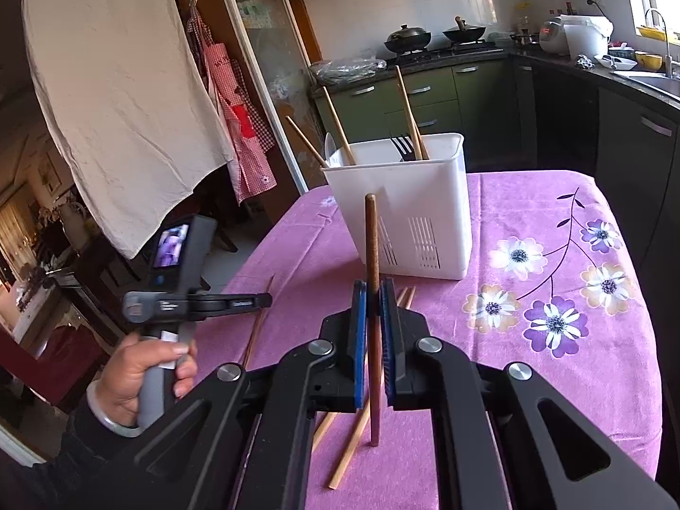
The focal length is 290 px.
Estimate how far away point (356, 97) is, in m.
1.693
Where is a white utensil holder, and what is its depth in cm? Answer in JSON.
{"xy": [409, 211], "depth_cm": 28.6}
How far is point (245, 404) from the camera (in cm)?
6.2
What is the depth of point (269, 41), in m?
1.285
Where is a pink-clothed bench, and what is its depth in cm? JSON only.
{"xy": [535, 202], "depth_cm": 39.3}
